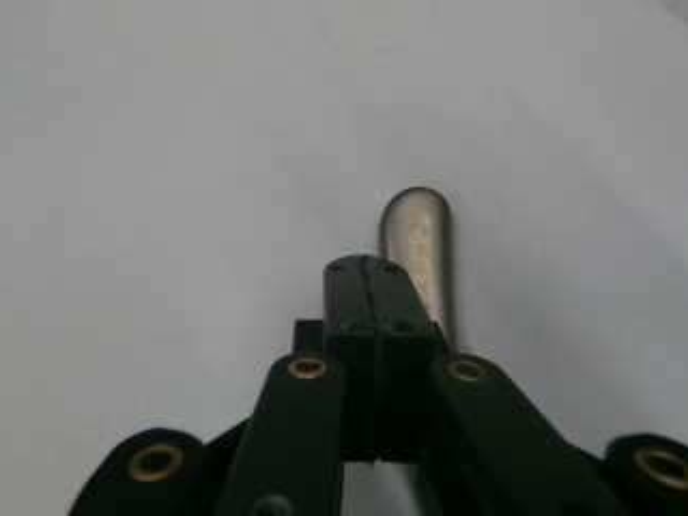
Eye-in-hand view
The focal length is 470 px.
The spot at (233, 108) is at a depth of 0.140 m.
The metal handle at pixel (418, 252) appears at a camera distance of 0.094 m.
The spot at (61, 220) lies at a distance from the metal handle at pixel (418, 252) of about 0.101 m.
